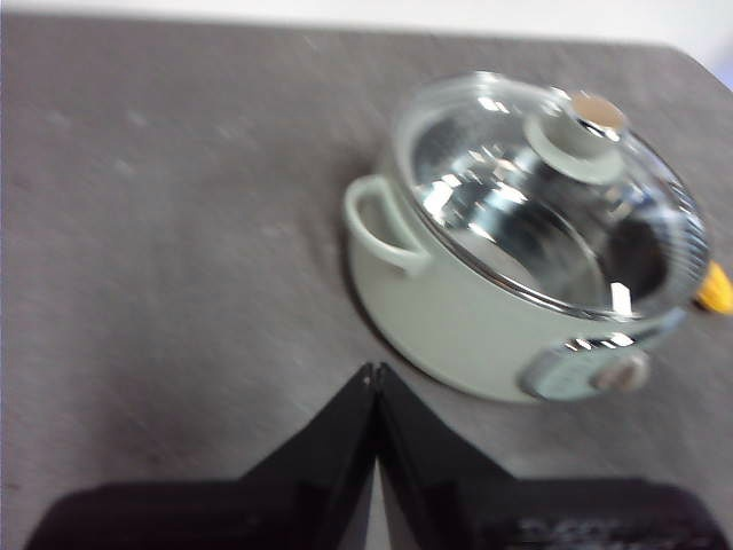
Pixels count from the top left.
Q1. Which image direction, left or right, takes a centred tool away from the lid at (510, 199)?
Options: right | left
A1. left

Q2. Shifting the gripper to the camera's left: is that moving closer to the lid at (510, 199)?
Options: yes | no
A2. no

